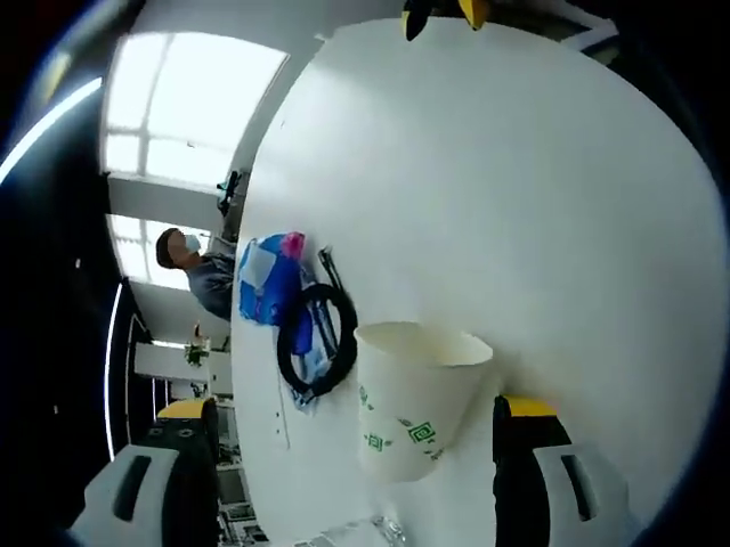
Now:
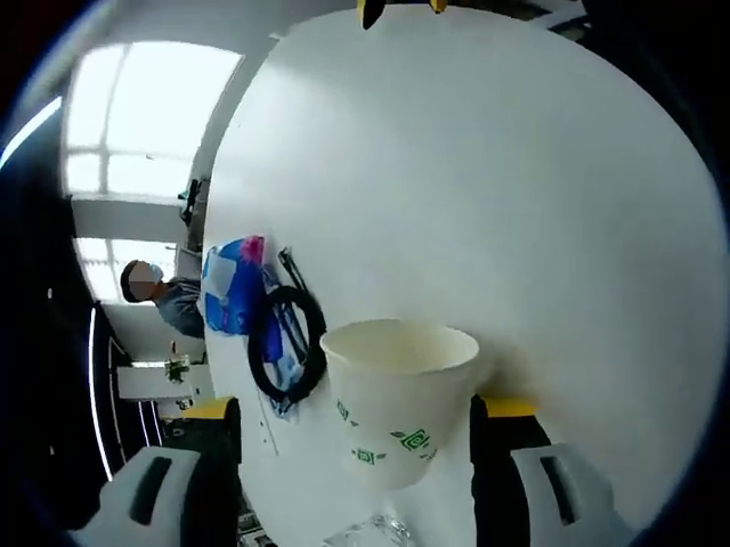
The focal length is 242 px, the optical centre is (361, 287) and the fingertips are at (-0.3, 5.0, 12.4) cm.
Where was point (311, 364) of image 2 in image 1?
[339, 360]
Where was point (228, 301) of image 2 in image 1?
[263, 291]
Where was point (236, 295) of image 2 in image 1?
[272, 287]
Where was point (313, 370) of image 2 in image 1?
[339, 367]
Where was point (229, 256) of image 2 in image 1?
[270, 249]
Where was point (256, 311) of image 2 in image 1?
[289, 305]
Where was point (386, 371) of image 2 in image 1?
[413, 362]
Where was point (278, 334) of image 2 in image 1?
[310, 329]
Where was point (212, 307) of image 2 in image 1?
[247, 295]
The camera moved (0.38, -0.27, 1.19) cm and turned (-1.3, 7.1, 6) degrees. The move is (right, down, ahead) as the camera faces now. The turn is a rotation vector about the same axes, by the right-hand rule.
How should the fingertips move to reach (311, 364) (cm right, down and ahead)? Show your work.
Same point in image 1: (339, 360)
Lens distortion: small
Without the rotation = (339, 360) rotated by (1.3, -7.1, -6) degrees = (316, 359)
Parallax in x = 316 - 311 = 5 px, too small to triangulate
Estimated depth ≈ 21.8 cm
Right of the camera ≈ -4.7 cm
Down from the camera ≈ 7.2 cm
Offset = (right, down, depth) - fingertips = (-4.7, 7.2, 21.8) - (-0.3, 5.0, 12.4) = (-4.4, 2.2, 9.4) cm
Is that point where the fingertips would close? no
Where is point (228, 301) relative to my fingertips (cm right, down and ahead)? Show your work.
Same point in image 1: (263, 291)
Lens distortion: too large to triangulate
Estimated depth ≈ 28.1 cm
Right of the camera ≈ -17.4 cm
Down from the camera ≈ 1.8 cm
Offset = (right, down, depth) - fingertips = (-17.4, 1.8, 28.1) - (-0.3, 5.0, 12.4) = (-17.1, -3.2, 15.7) cm
Is that point where the fingertips would close? no
